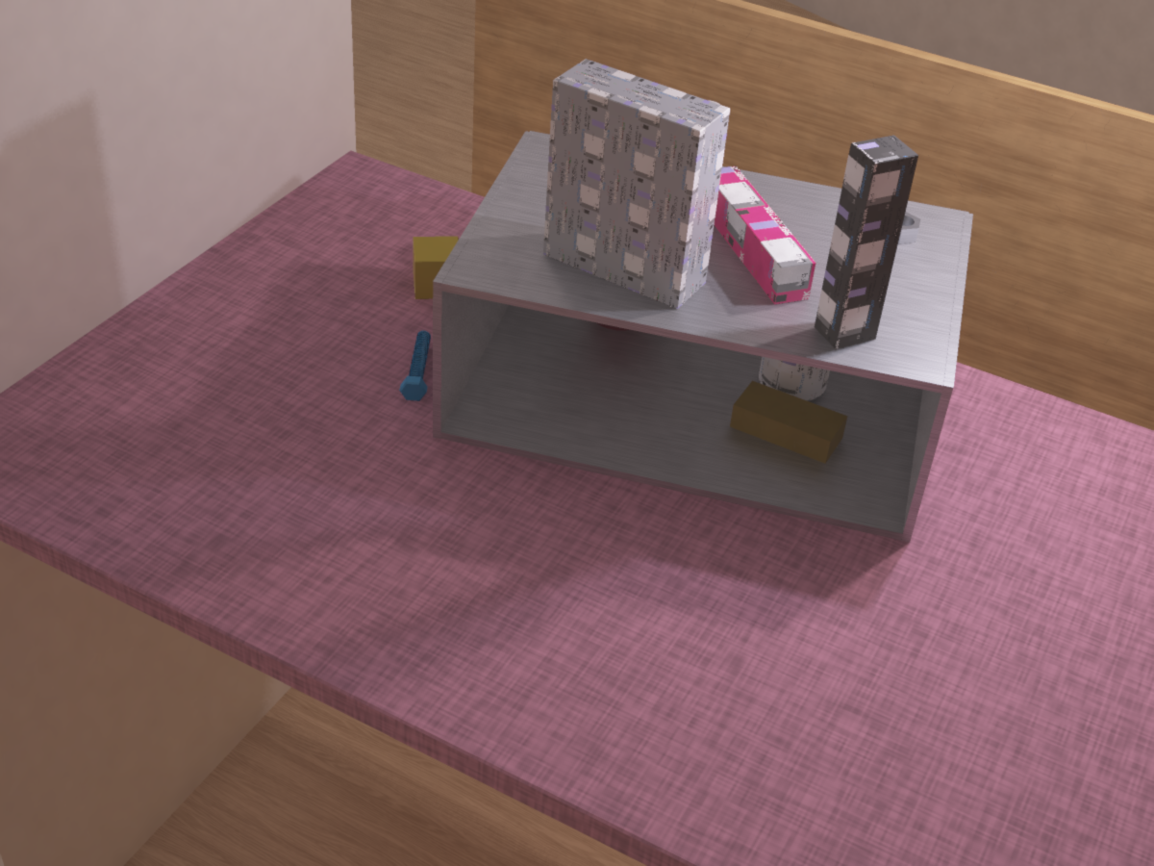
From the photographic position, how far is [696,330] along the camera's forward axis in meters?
1.40

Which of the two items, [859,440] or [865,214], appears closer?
[865,214]

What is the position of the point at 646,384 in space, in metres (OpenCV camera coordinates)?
(0.075, -0.052, 1.630)

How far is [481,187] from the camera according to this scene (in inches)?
93.44

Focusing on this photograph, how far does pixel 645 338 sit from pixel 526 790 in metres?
0.62

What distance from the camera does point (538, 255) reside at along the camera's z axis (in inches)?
58.16

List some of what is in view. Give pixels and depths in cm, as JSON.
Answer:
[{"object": "box", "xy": [633, 181], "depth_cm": 137.0}]

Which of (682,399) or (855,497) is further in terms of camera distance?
(682,399)

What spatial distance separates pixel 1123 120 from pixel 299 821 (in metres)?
1.48

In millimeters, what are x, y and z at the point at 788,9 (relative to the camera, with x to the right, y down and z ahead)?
(634, -1272, 4527)

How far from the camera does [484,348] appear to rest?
1.66 m

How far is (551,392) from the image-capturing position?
160.9 cm

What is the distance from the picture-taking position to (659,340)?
1694 mm

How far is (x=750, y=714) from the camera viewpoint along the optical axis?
129.6 centimetres

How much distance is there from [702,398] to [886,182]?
399mm

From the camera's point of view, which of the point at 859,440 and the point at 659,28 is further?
the point at 659,28

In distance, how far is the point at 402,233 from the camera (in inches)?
72.71

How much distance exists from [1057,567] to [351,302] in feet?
2.69
